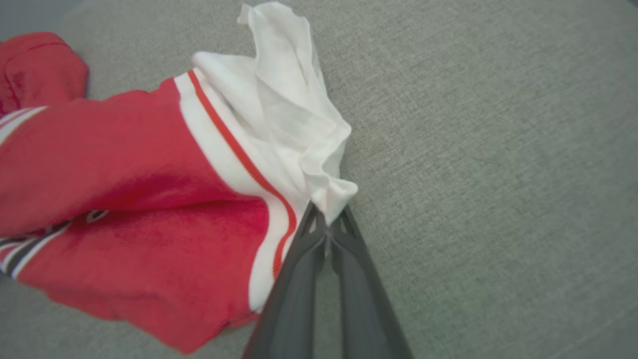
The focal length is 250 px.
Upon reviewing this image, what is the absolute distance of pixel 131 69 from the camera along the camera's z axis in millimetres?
168

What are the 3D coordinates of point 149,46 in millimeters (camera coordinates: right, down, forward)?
(-124, -97, 175)

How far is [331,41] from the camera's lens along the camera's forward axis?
155mm

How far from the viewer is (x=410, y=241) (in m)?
0.098

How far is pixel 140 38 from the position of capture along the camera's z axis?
0.182 meters

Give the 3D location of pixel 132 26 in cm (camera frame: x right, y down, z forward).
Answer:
(-15.1, -12.4, 19.2)

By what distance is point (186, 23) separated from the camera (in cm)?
17.7

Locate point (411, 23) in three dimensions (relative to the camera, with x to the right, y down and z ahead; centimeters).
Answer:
(5.6, -9.3, 14.5)

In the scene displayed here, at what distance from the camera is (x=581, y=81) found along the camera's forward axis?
0.111m

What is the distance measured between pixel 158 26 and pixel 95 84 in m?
0.063

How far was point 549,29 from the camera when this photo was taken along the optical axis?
0.399ft

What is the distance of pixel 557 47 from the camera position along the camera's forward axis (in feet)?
0.385

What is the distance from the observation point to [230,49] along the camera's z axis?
157 millimetres

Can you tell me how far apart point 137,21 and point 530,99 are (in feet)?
0.909
